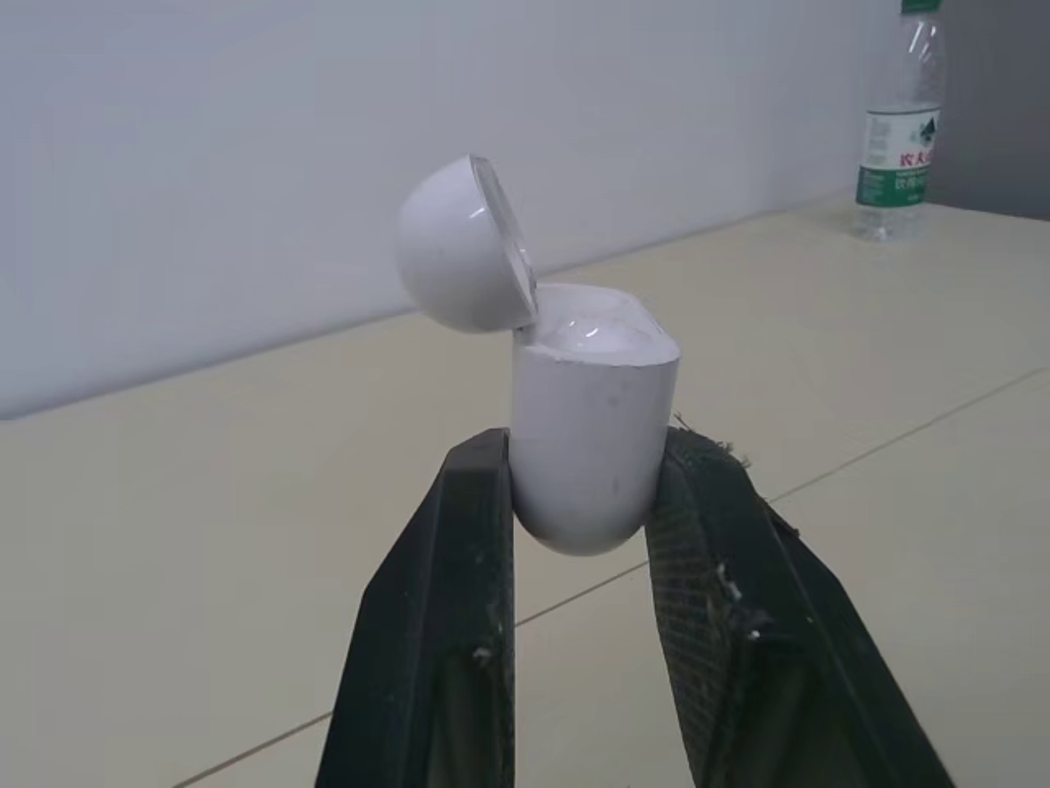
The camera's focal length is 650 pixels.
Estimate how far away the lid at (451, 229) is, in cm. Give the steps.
Real span ≈ 1.9 cm
Edges: (433, 174), (485, 331)
Span in the image = √((485 − 433)² + (331 − 174)²) = 165 px
Distance = focal length × real span ÷ span in the image = 650 × 1.9 ÷ 165 = 7.5 cm
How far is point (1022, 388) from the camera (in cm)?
38.9
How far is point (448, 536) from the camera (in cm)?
6.8
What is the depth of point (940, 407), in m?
0.38
